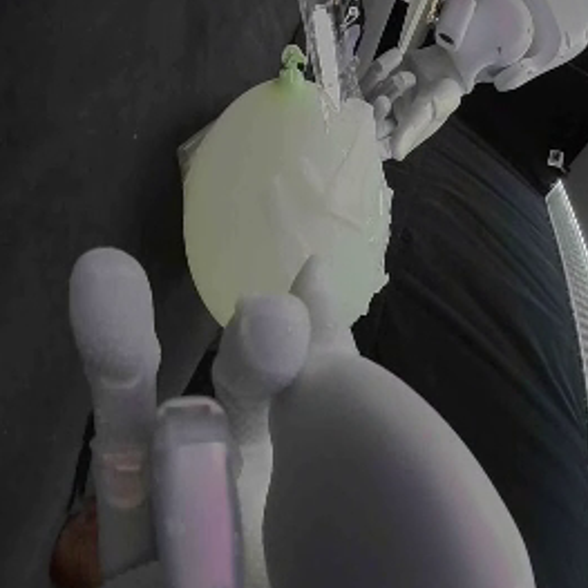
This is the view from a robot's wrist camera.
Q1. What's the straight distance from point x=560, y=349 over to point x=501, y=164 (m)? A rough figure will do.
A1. 1.5 metres.

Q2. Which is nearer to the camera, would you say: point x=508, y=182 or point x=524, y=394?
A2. Point x=524, y=394.

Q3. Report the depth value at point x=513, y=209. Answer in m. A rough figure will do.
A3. 1.8 metres.

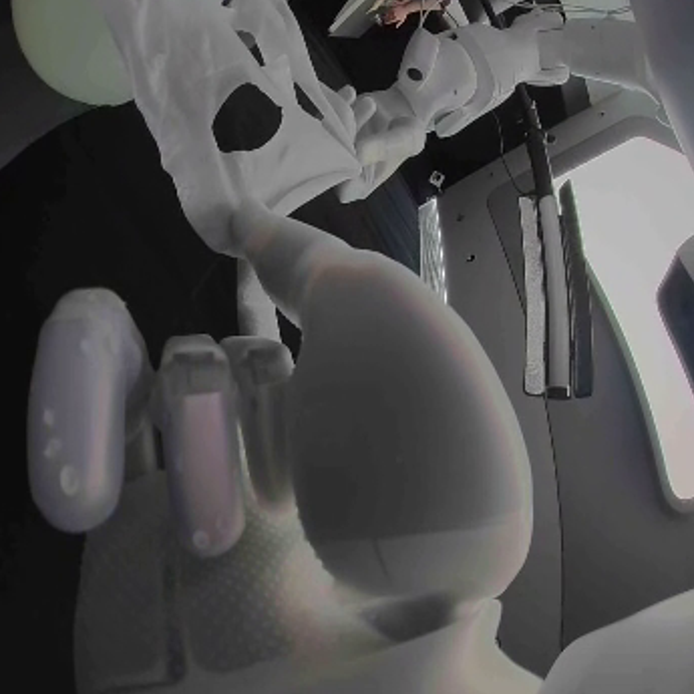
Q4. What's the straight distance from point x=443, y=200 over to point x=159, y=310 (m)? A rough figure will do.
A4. 2.8 metres.

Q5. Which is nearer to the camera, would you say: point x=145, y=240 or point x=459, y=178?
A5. Point x=145, y=240.

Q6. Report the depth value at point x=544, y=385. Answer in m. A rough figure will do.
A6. 0.4 metres.

